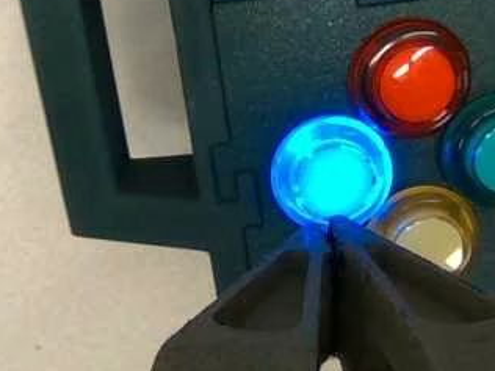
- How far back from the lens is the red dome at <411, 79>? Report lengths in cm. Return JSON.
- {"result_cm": 17.1}
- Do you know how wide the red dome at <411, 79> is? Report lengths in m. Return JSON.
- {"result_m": 0.030}
